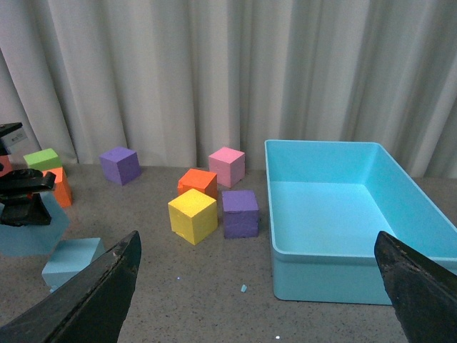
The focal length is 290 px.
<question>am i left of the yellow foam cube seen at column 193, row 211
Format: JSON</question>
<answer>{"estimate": false}</answer>
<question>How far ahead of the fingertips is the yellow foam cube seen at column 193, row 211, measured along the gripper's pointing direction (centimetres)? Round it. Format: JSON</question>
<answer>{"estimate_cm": 29}</answer>
